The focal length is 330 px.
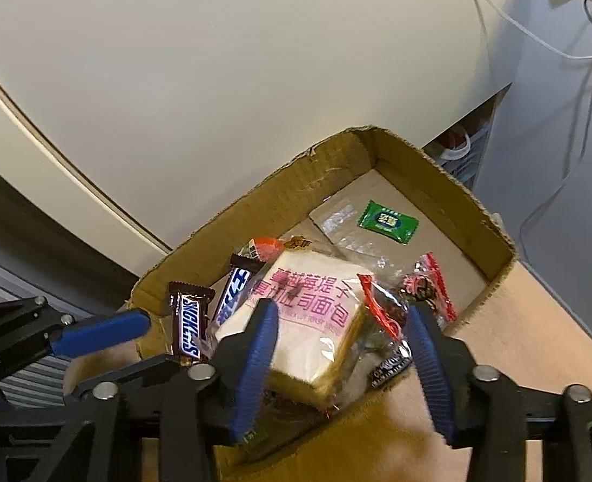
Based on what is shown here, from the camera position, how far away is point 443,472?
18.0 cm

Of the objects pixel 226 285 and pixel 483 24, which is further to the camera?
pixel 483 24

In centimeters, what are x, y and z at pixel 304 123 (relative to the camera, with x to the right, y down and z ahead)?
(0.7, -11.4, 31.0)

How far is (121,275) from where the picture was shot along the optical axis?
452 mm

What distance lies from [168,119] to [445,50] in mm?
328

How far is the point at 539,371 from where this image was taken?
0.19 metres

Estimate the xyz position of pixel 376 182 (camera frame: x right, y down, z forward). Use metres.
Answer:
(0.073, -0.053, 0.295)

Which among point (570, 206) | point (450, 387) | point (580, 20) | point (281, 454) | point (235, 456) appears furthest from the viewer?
point (570, 206)

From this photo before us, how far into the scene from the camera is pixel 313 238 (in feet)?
0.95

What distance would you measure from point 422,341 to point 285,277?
143 mm

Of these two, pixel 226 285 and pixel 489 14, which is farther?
pixel 489 14

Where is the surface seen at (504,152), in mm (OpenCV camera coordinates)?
(464, -198, 621)

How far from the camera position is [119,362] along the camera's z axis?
0.966ft

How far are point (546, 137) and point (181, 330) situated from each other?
2.193 feet

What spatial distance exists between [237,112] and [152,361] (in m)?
0.20

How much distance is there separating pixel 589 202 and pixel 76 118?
0.77 m

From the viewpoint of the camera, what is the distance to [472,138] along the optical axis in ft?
1.99

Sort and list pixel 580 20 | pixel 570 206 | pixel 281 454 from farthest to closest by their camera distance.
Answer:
pixel 570 206, pixel 580 20, pixel 281 454

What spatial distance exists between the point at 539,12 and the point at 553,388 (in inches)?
20.85

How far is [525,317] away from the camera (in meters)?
0.21

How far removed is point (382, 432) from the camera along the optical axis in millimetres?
208

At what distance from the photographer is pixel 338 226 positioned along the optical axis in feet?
0.94
